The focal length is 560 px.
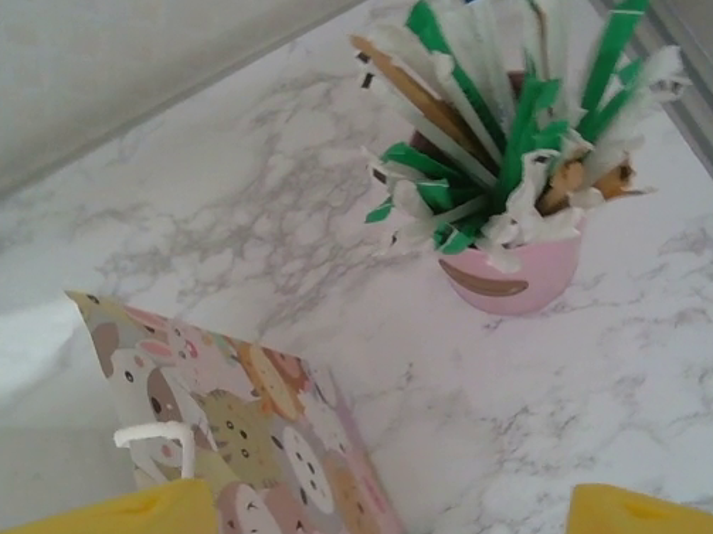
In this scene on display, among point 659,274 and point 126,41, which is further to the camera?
point 126,41

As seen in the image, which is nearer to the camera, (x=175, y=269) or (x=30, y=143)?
(x=175, y=269)

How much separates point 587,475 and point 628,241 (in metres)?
0.17

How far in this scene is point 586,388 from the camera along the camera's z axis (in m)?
0.39

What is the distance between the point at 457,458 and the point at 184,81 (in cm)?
45.5

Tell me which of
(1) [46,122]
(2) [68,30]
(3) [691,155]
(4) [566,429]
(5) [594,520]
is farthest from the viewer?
(1) [46,122]

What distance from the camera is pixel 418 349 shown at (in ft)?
1.43

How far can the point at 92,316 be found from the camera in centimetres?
20.8

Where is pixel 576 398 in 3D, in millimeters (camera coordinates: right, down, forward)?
(159, 95, 390)

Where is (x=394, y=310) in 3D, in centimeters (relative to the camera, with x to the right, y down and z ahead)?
(3.1, 3.6, 45.1)

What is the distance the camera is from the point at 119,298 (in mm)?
535

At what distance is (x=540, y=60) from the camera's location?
0.27 metres

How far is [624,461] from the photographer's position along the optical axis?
14.53 inches

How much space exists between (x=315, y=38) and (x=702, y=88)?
35.1 cm

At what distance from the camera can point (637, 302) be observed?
15.64 inches

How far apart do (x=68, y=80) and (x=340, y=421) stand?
1.357ft

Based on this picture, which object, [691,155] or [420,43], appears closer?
[420,43]

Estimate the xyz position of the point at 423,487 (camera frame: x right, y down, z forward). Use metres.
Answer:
(0.049, 0.164, 0.404)

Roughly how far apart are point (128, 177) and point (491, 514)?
0.46 m

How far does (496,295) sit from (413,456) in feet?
0.47

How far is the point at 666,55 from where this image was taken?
22.5cm

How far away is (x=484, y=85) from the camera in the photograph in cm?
28.0

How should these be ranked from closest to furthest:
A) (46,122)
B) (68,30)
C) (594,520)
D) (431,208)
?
(594,520) < (431,208) < (68,30) < (46,122)
